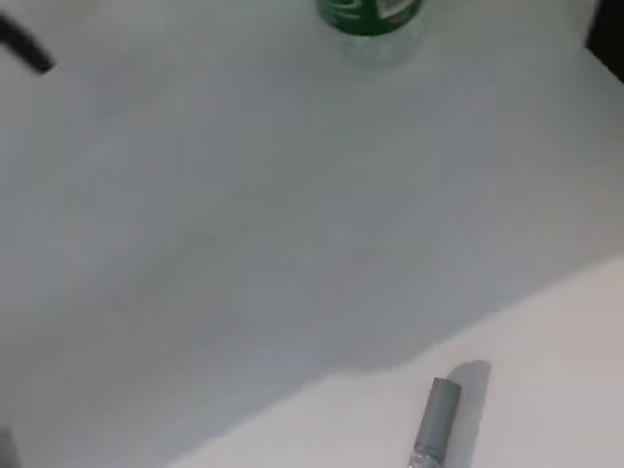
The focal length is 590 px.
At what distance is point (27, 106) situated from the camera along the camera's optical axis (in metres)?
0.360

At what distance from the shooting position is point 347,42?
0.309m

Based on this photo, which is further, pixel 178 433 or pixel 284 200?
pixel 284 200

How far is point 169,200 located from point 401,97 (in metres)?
0.138

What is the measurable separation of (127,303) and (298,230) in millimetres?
96

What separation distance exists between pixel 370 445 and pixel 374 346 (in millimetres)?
43

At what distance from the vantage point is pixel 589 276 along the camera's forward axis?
27.4 centimetres

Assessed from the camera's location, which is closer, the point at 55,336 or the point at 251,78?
the point at 55,336

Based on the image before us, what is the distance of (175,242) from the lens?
0.313 meters

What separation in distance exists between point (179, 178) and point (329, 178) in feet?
0.273

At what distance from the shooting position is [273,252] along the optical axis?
11.90 inches

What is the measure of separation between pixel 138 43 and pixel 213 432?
235mm

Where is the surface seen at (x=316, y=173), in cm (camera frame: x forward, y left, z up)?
(31.3, 0.1, 3.3)

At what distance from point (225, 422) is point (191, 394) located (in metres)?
0.022

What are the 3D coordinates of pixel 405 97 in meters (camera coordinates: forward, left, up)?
(0.320, -0.047, 0.074)

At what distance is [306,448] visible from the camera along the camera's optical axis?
268 millimetres

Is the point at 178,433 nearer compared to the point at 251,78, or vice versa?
the point at 178,433

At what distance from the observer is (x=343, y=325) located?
28.4cm

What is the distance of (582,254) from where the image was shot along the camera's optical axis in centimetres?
27.8

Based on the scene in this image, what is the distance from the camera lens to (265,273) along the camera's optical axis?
299 mm

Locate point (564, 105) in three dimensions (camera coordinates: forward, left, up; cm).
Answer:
(30.3, -12.5, 6.6)
